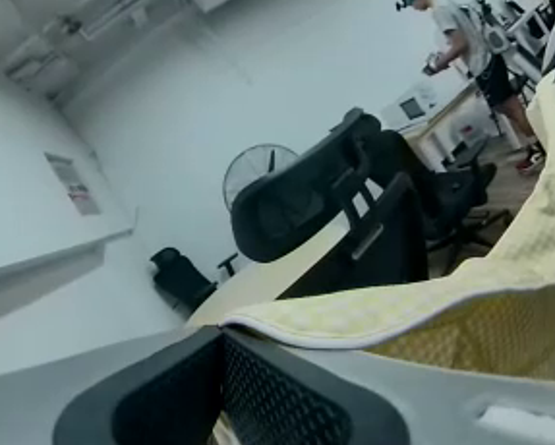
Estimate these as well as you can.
Distance from camera to the point at <240, 59> minus distance to the chair seen at <329, 211>: what is it, in feet? A rough figure will do. Leave out the unit. 8
Distance from camera to the point at <140, 182> minus distance to the point at <124, 275>: what is it, in feet? A rough figure will do. Leave out the unit. 2
Camera-to-point at <207, 4> range, in feet? A rough figure will do. Leave out the unit. 8
What is the Euclidean distance between the chair seen at <329, 211> and the point at <211, 281>, in feet? A rough figure will do. Leave out the unit. 9
does the point at <426, 97> exceed 20 feet in distance from the camera Nope.
